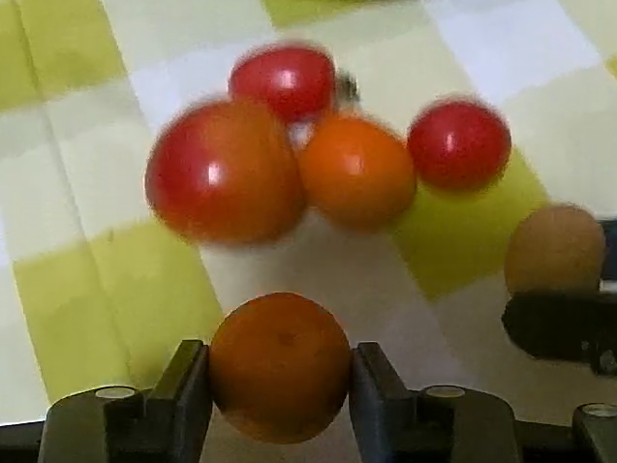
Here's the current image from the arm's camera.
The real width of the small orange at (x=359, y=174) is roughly 35 mm.
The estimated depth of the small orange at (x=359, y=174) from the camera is 203 mm.
